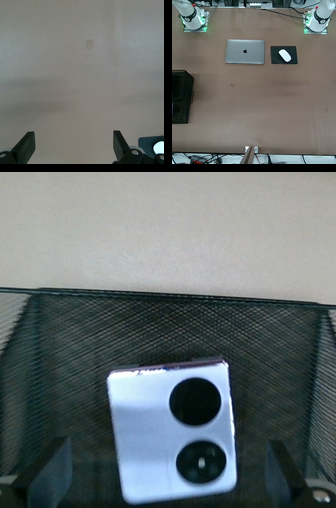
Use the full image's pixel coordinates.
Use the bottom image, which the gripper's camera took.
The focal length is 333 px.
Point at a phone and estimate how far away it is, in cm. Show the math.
Pixel: (171, 430)
Opposite edges: (166, 365), (181, 499)
Apparent size = sqrt((181 - 166)^2 + (499 - 365)^2) = 135 px
True size: about 8.7 cm
Depth = focal length * true size / apparent size = 333 * 8.7 / 135 = 21.5 cm
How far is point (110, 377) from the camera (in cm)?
20.2
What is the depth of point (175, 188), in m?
0.273
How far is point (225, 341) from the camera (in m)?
0.286
